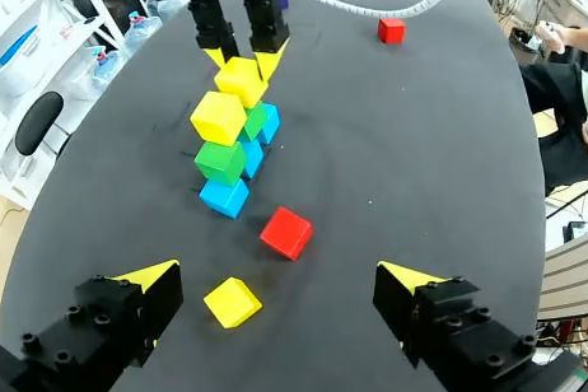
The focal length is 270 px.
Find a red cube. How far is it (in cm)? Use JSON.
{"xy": [287, 231], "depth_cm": 20.7}
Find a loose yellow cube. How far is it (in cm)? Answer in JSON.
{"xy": [233, 302], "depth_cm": 18.4}
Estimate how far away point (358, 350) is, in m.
0.174
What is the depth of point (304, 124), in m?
0.288
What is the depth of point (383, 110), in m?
0.281
